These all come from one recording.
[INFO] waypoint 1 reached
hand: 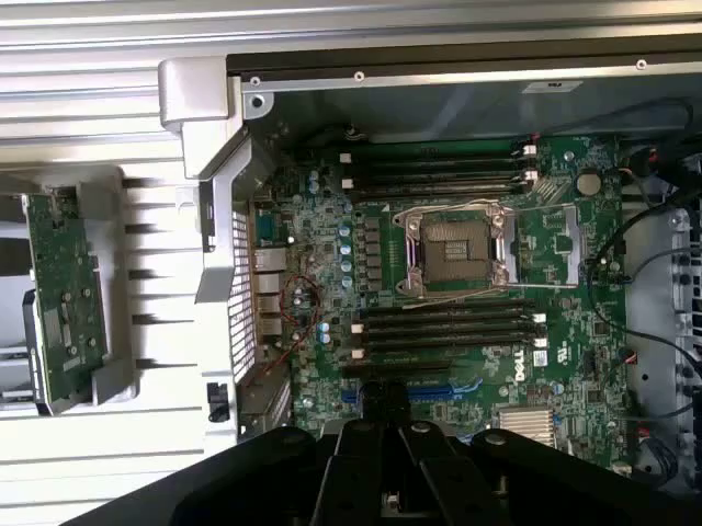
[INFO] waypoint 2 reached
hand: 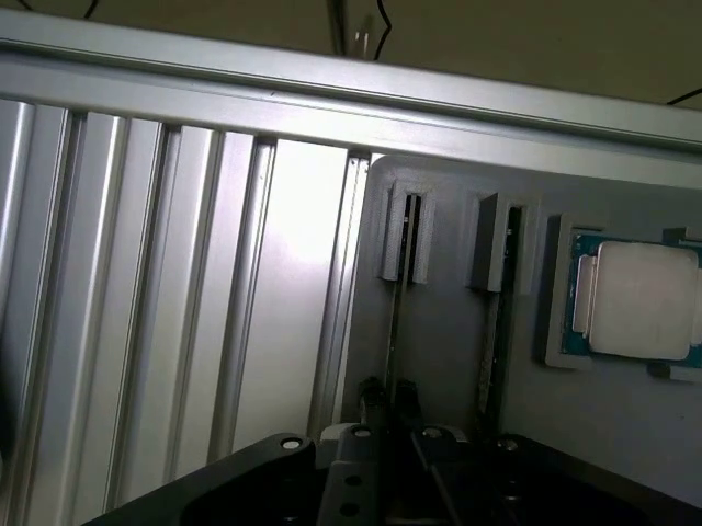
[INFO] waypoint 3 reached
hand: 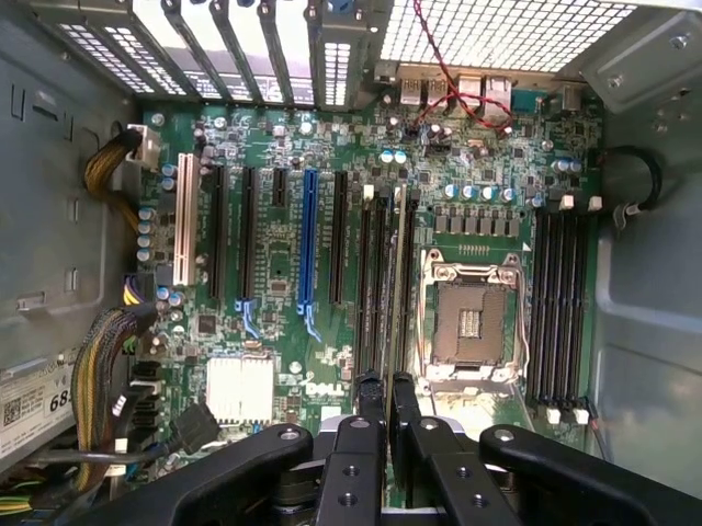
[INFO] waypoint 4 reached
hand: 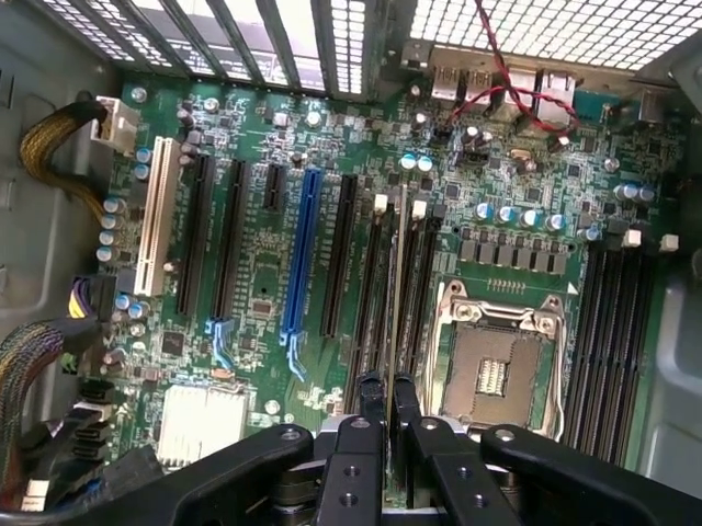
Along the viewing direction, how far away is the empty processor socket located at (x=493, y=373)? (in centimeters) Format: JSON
{"estimate_cm": 24.4}

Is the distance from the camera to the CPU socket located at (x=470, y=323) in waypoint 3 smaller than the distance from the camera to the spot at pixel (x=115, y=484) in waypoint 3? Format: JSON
{"estimate": false}

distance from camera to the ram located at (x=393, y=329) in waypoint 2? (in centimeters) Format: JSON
{"estimate_cm": 16.8}

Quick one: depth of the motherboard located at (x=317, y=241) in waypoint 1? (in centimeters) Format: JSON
{"estimate_cm": 36.1}

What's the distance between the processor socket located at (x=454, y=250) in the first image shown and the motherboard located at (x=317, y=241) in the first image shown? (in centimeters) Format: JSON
{"estimate_cm": 11.4}

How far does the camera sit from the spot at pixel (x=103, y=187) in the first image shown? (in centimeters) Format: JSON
{"estimate_cm": 36.0}

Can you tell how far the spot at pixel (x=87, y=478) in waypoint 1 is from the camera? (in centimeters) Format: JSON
{"estimate_cm": 38.0}

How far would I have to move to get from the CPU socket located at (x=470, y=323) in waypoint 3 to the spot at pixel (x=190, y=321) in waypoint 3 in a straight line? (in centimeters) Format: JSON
{"estimate_cm": 19.5}

